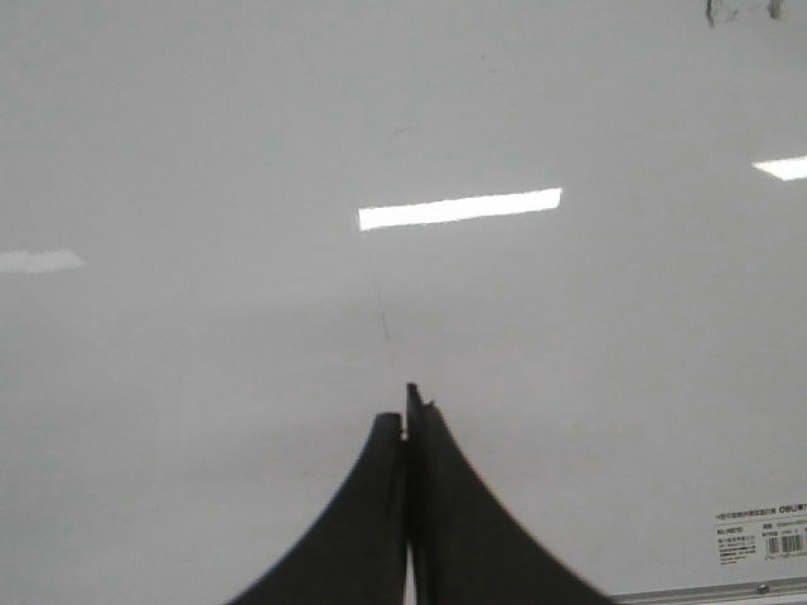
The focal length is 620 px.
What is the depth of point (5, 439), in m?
0.328
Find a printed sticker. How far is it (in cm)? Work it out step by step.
Location: (759, 538)
Endpoints: (759, 508), (765, 558)
Size in pixels = √((765 − 759)² + (558 − 508)²) = 50 px
Actual size ≈ 2.4 cm
Distance = focal length × actual size ÷ size in pixels = 620 × 2.4 ÷ 50 = 29.8 cm
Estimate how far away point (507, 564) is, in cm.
6.7
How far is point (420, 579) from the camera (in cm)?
8.5
